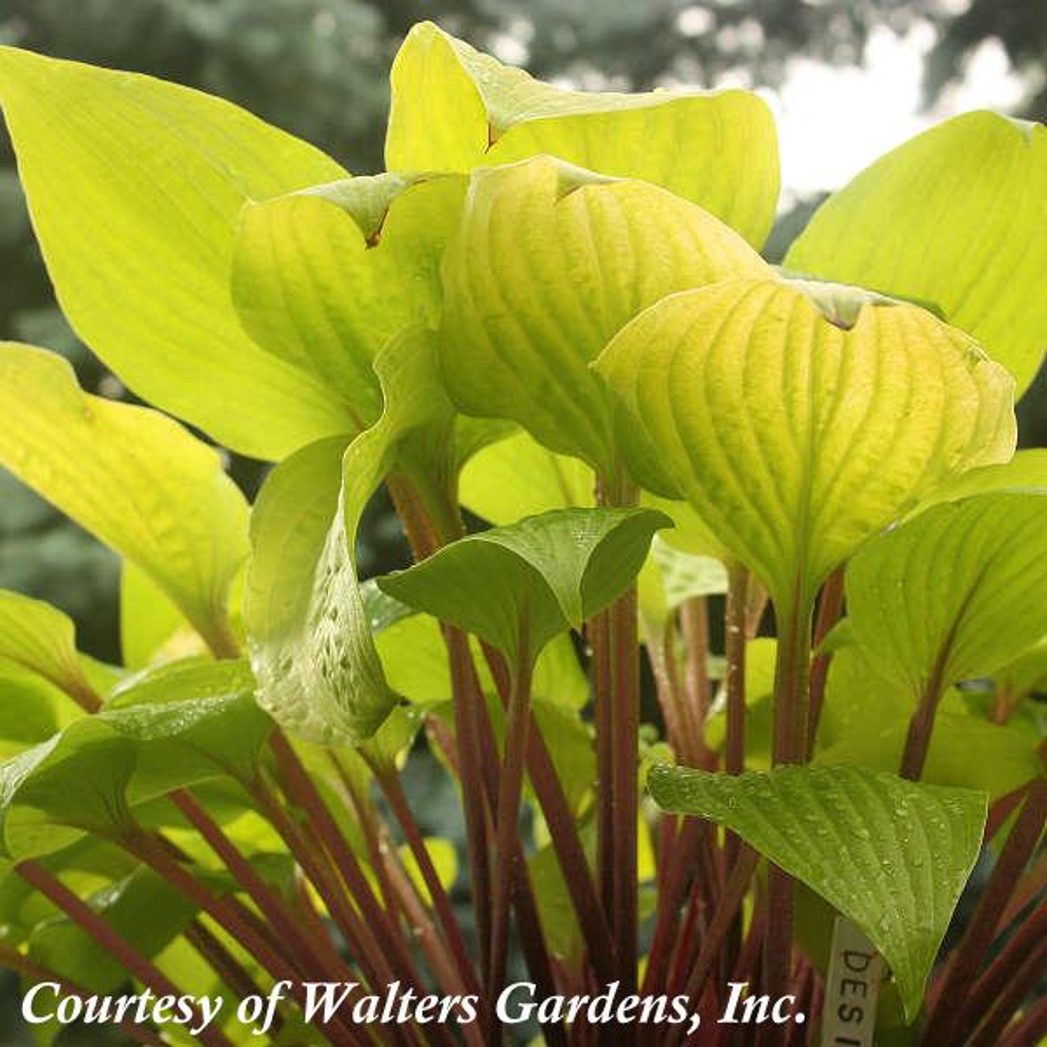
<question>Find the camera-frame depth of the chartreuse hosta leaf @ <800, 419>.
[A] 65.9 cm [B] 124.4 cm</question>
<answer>A</answer>
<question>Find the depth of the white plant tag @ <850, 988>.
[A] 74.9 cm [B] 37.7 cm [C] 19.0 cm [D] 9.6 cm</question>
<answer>A</answer>
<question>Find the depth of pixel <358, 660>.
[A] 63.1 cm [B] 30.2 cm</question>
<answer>A</answer>
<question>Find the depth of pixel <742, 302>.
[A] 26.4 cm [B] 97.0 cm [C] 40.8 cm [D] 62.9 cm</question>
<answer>D</answer>
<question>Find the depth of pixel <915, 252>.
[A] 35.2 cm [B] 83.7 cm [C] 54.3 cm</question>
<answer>B</answer>
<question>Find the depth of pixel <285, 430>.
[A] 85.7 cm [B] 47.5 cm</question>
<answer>A</answer>
